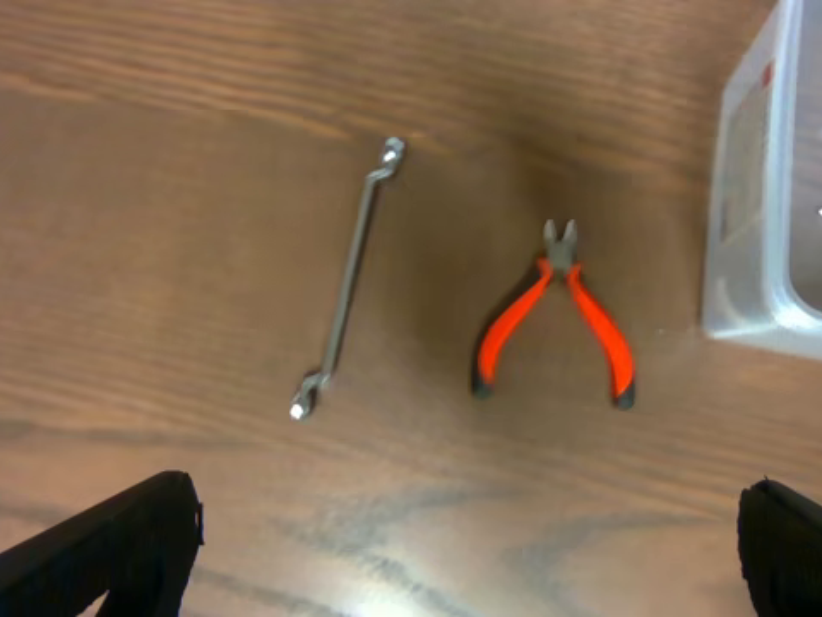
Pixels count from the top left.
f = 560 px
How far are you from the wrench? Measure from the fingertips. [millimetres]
221 mm
